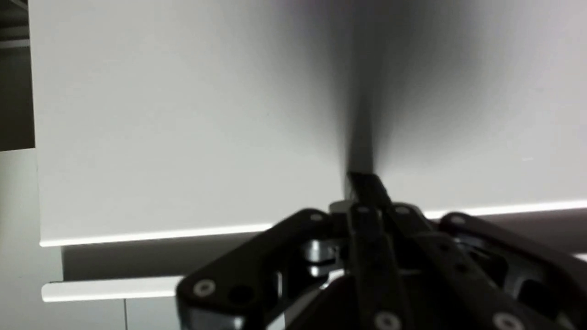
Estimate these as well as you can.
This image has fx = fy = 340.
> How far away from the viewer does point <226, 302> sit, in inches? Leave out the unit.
3.4
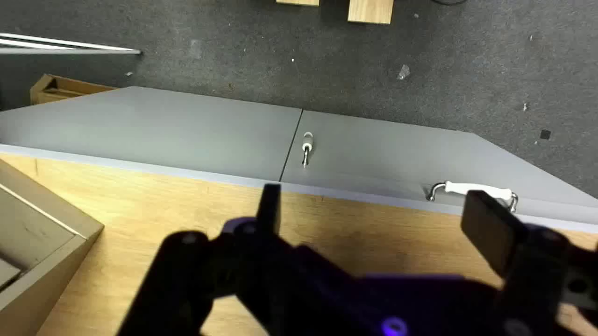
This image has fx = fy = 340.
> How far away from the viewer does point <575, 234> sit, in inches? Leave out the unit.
16.4
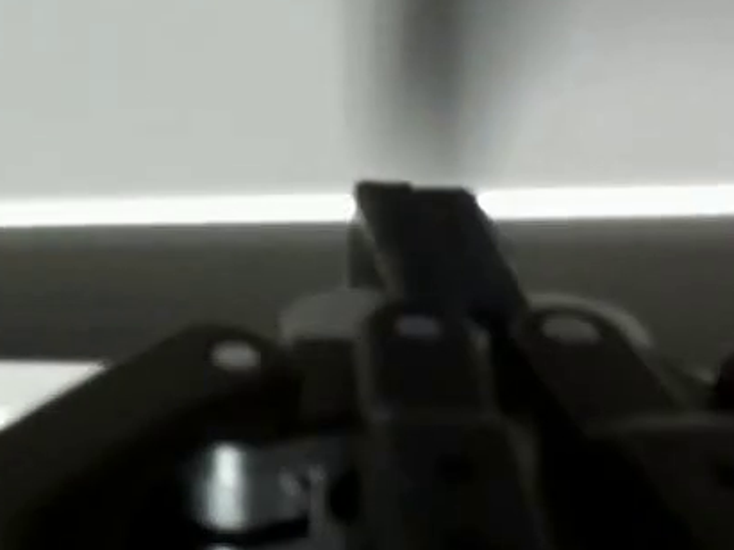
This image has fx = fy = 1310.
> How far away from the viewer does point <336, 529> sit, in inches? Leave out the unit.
3.8
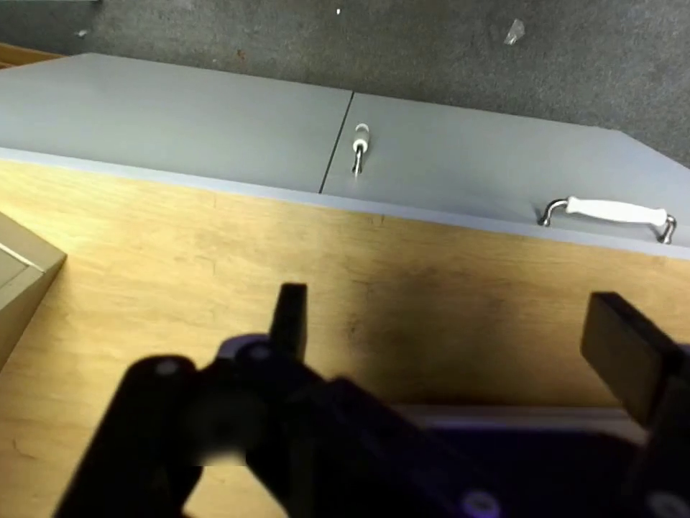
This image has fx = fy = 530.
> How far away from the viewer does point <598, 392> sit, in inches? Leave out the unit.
19.8
